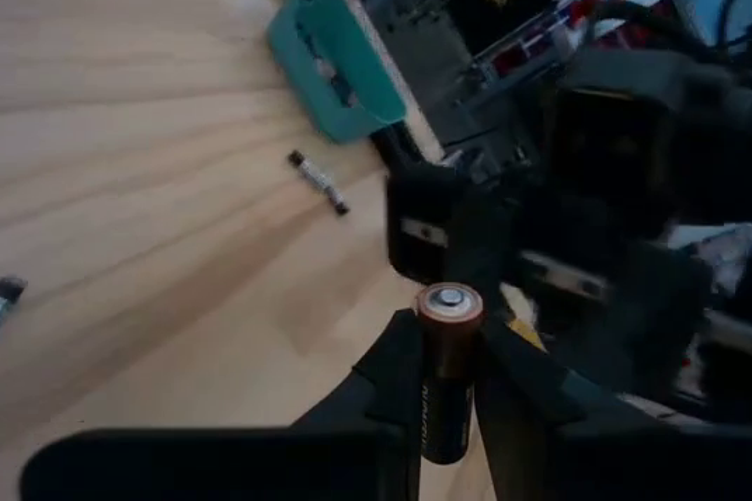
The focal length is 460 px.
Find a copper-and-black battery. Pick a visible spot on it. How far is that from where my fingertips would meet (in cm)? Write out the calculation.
Where the fingertips would meet: pixel (443, 332), depth ~ 11.0 cm
Copper-and-black battery: pixel (449, 302), depth ~ 9.7 cm
Forward = object depth - fingertip depth = 9.7 - 11.0 = -1.3 cm
Right of the fingertips ~ 0.0 cm
Down from the fingertips ~ -0.9 cm
Straight-line distance = sqrt(forward**2 + right**2 + down**2) = sqrt((-1.3)**2 + 0.0**2 + (-0.9)**2) = 1.6 cm
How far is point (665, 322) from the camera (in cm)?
15.1
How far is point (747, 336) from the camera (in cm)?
15.4
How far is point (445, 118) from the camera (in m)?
3.25
